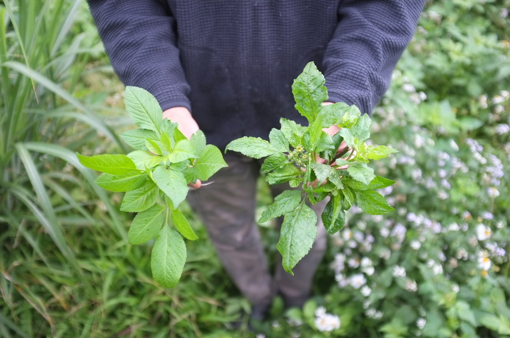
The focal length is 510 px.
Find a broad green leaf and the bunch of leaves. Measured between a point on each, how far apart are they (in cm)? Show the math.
Broad green leaf: pixel (296, 235), depth: about 81.3 cm
Bunch of leaves: pixel (317, 166), depth: about 79.3 cm
Gap in the image plane: about 11.5 cm
Depth gap = 81.3 - 79.3 = 2.0 cm
Straight-line distance = sqrt(gap in the image plane^2 + depth gap^2) = sqrt(11.5^2 + 2.0^2) = 11.7 cm
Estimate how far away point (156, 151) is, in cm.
83.3
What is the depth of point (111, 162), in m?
0.767
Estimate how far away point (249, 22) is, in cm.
103.3
